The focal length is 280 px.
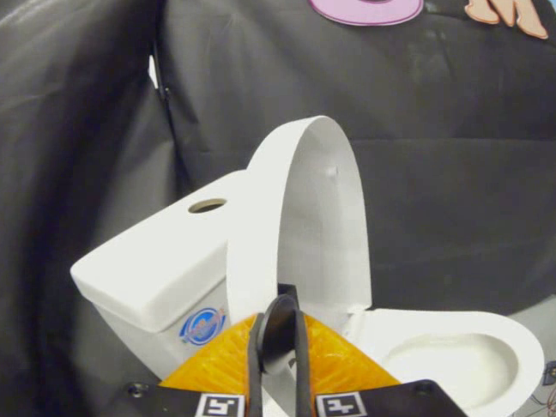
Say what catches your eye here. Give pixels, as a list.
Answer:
- bowl (459,363)
- white toilet lid (322,218)
- tank (160,268)

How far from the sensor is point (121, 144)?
1.570 ft

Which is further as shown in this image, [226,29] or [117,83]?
[226,29]

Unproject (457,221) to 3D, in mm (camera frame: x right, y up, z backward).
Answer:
(476, -40, -637)

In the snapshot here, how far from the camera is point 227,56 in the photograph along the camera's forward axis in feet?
1.771

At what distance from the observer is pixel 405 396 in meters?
0.061

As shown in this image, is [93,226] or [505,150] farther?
[505,150]

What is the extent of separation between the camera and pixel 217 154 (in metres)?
0.634

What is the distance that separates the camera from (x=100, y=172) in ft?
1.406

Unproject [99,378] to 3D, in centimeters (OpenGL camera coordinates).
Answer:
(-32.9, -35.3, -33.6)

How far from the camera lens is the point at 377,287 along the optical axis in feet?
2.422

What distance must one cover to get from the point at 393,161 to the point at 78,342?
770 millimetres

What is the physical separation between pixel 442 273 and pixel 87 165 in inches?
35.86

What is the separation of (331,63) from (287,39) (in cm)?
11.8

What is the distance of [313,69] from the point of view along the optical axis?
0.542m

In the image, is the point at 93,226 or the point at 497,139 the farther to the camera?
the point at 497,139

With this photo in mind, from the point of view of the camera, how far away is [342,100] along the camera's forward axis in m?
0.565

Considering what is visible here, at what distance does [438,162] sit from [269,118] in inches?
16.28
